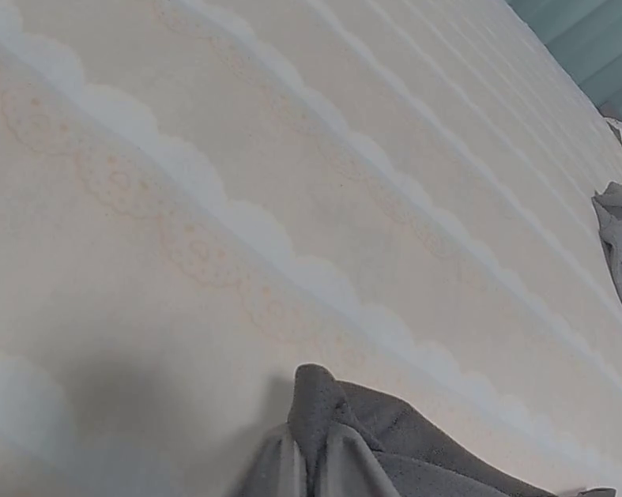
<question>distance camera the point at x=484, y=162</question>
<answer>Approx. 26.0 cm.</answer>
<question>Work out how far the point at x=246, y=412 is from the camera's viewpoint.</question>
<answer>Approx. 10.3 cm.</answer>
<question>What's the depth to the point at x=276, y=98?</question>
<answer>Approx. 16.0 cm.</answer>
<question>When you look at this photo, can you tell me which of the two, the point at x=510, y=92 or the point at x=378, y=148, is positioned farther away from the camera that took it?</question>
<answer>The point at x=510, y=92.</answer>
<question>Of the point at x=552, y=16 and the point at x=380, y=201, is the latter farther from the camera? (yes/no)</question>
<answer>No.</answer>
